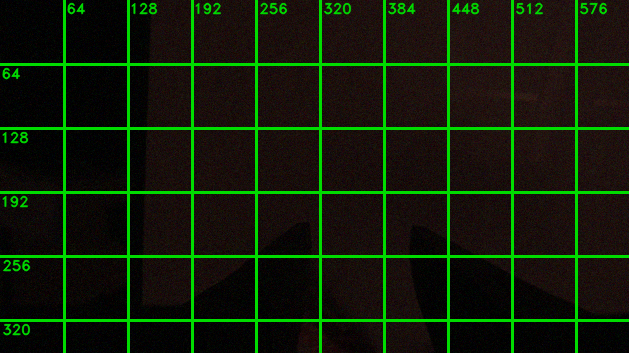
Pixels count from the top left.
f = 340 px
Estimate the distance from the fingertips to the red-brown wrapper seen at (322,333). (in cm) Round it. Around 10 centimeters to the red-brown wrapper seen at (322,333).
